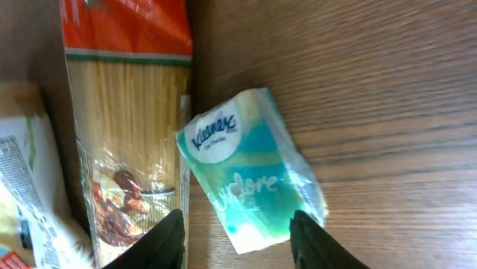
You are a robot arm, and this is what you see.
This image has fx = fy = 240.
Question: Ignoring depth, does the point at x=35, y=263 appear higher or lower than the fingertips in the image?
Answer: Lower.

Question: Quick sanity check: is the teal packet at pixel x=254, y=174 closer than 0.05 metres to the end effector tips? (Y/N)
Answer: Y.

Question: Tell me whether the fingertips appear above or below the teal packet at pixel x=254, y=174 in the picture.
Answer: Below.

